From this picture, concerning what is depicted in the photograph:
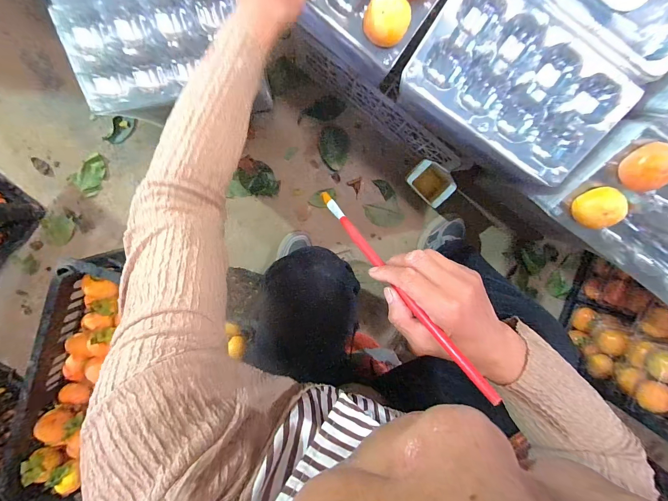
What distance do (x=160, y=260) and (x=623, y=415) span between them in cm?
91.0

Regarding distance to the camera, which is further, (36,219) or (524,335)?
(36,219)

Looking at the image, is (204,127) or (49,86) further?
(49,86)

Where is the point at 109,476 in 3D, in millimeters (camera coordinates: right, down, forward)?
(-126, 127, 173)

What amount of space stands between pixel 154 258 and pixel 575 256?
94.4cm

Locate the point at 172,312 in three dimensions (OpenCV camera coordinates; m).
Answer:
(-0.122, 0.047, 0.234)

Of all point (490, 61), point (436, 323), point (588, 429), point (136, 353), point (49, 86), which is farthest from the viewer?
point (49, 86)

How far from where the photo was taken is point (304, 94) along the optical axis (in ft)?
2.409

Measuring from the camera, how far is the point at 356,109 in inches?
29.12

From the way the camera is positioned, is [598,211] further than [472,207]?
No

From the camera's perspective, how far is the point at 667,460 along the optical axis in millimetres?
591

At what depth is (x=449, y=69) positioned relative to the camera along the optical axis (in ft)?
1.346

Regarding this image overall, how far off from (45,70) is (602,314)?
1489mm

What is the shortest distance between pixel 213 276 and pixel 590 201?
17.92 inches

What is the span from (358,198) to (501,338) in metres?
0.561

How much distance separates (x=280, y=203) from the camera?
78.9cm

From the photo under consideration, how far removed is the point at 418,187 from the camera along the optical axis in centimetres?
76.3

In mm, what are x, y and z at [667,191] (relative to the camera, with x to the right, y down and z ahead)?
(431, -76, 398)

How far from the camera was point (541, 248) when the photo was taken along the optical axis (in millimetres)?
813

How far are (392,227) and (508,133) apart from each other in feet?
1.355

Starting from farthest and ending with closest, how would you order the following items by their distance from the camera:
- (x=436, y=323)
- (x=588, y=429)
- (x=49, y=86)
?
(x=49, y=86) → (x=588, y=429) → (x=436, y=323)

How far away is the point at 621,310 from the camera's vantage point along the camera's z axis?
72.1 cm

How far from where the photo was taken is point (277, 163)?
2.557 feet
